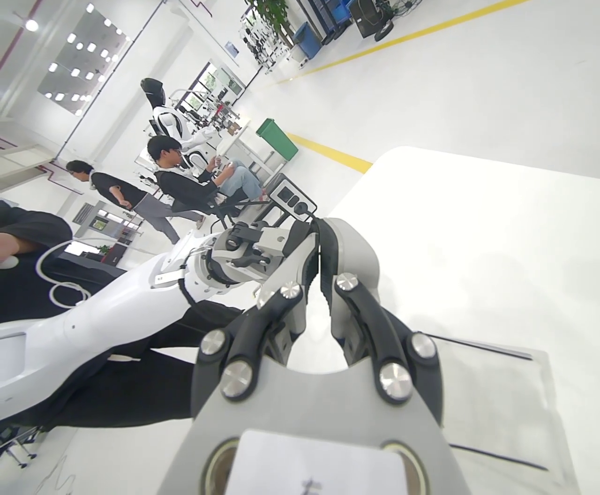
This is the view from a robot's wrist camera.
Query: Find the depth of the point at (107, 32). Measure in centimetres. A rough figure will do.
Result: Around 427 centimetres.
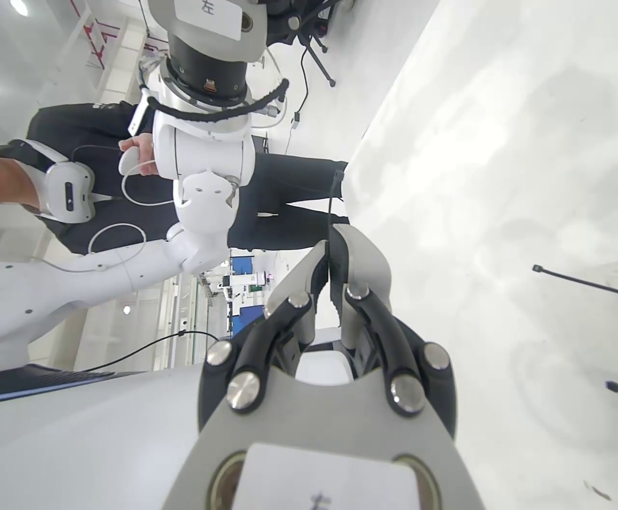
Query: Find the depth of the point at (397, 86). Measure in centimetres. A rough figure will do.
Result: Around 33 centimetres.
